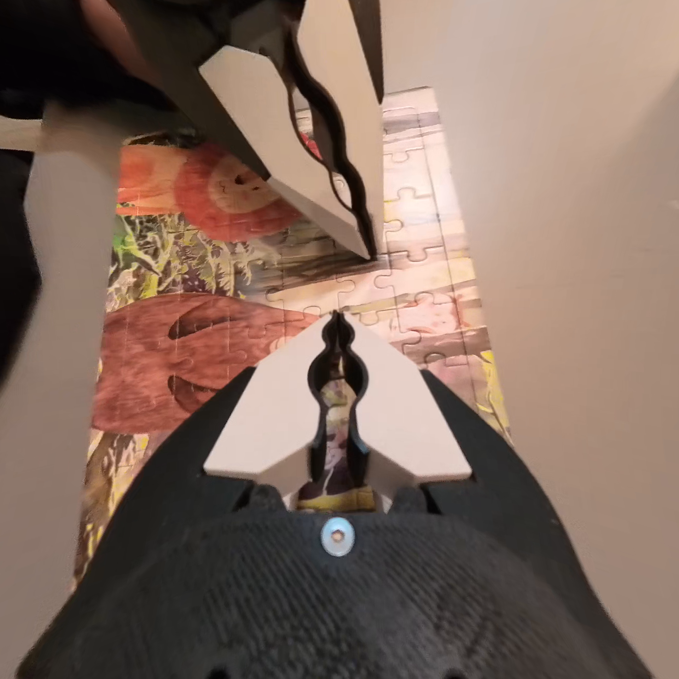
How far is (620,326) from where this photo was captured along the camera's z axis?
14.3 cm

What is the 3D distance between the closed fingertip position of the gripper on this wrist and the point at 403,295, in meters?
0.037

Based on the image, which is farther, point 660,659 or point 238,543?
point 660,659

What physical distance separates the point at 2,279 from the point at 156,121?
0.471ft

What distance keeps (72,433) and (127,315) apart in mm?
70

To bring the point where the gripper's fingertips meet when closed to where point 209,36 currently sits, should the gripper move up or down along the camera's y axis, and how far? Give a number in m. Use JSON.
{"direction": "up", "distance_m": 0.092}

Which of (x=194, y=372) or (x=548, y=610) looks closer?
(x=548, y=610)

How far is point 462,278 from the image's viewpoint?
0.156 m

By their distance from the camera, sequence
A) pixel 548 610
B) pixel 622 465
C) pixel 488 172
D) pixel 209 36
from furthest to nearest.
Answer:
pixel 488 172 > pixel 622 465 > pixel 209 36 > pixel 548 610

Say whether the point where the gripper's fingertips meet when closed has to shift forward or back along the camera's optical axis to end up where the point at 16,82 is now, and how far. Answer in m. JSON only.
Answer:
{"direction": "forward", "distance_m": 0.056}

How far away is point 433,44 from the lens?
199 mm

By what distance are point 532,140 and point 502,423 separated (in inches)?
6.67

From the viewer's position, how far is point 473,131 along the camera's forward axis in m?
0.178

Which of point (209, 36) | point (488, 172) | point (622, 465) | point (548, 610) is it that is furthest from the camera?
point (488, 172)

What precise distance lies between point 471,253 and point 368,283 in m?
0.060

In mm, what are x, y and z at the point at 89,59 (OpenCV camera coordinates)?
(-159, -178, 181)

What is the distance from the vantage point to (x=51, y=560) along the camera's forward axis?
0.141 m

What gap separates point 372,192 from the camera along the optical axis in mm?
136

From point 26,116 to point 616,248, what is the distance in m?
0.427

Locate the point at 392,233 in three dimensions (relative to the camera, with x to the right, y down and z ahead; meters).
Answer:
(0.031, -0.062, 0.167)

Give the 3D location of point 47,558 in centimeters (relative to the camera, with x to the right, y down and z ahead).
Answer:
(-14.5, 10.9, 14.1)

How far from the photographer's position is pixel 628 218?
156mm

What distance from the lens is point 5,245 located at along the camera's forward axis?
177mm

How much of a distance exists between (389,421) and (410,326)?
0.085 m

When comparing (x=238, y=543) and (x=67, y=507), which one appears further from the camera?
(x=67, y=507)

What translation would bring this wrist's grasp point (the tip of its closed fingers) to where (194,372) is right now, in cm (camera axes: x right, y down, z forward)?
(-8.0, 3.2, 0.5)

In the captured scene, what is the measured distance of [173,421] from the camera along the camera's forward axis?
152mm
